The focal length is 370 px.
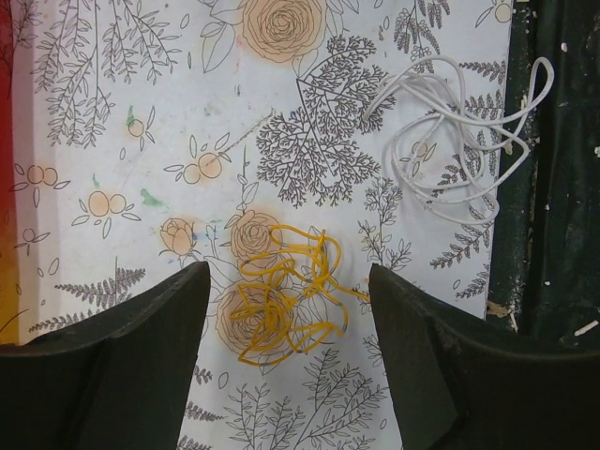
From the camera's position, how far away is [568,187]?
0.581 ft

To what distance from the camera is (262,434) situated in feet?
0.62

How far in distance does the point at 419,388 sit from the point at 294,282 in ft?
0.32

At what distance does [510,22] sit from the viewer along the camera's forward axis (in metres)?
0.17

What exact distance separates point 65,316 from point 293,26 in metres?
0.19

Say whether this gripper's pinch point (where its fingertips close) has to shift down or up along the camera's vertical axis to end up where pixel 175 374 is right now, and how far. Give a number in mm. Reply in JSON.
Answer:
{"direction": "down", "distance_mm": 25}

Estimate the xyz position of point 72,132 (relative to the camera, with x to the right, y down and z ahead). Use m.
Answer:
(-0.112, -0.049, 0.185)

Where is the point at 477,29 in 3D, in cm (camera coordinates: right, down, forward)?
(8.7, -9.3, 17.1)

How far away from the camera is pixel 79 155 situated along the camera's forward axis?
0.607 ft

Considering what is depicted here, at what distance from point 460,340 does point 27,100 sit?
0.723 ft

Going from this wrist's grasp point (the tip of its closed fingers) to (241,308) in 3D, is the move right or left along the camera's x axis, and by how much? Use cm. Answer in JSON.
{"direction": "left", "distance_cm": 2.4}

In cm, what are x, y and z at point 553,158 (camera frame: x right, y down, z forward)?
(12.7, -3.4, 17.7)

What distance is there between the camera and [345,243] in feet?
0.59

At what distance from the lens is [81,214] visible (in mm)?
187

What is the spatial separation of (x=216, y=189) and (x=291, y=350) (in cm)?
8.9

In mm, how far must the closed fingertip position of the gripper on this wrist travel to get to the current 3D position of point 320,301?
41

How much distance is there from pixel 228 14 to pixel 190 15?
0.02 meters

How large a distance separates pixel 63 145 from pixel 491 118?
0.21 m

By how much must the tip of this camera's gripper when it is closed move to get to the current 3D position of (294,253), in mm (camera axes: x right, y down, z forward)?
(2, -6, 33)

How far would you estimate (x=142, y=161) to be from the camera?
0.602 ft

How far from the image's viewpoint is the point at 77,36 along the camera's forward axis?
0.18 metres

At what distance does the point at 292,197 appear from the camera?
0.592 ft
